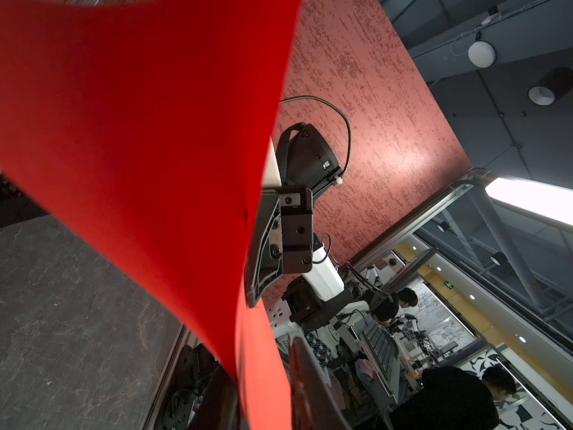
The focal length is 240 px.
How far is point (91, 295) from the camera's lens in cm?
52.7

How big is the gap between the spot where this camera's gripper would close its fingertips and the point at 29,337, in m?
0.564

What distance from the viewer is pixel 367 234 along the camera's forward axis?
833 mm

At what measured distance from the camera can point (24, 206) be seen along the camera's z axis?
46.3 cm

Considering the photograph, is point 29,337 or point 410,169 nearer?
point 29,337

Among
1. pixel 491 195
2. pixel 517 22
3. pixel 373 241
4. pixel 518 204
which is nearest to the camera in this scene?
pixel 518 204

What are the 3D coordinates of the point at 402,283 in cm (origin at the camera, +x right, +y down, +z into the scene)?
(33.5, 18.7, 74.0)

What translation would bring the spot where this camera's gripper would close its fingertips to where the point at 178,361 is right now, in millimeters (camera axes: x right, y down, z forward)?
(-277, 309, 515)

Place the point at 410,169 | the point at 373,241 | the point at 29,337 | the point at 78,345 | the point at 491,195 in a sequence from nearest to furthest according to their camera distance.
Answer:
1. the point at 29,337
2. the point at 78,345
3. the point at 491,195
4. the point at 410,169
5. the point at 373,241

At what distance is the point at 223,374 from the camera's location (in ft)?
0.241

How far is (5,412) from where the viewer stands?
1.062 ft

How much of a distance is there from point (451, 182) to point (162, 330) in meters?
0.945

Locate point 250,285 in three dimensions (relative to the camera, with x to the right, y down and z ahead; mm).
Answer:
(-30, 53, 193)

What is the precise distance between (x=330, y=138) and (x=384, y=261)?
1.397 feet

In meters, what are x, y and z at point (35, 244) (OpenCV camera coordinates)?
(-0.559, 0.061, 0.490)

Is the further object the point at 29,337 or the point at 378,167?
the point at 378,167

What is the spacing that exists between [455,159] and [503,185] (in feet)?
0.511

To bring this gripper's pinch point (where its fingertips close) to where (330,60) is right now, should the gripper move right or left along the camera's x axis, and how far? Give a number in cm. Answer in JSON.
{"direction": "right", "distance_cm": 12.3}

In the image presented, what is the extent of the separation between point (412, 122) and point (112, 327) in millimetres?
927

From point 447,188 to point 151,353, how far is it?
938 mm

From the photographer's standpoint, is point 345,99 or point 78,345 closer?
point 78,345

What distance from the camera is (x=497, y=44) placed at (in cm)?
218.8

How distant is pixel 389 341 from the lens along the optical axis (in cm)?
94.9

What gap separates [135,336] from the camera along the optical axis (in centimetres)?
55.6

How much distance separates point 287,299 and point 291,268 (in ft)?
1.136

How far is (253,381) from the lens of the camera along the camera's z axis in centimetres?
10.1

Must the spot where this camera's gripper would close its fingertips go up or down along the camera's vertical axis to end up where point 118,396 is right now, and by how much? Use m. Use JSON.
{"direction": "down", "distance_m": 0.289}
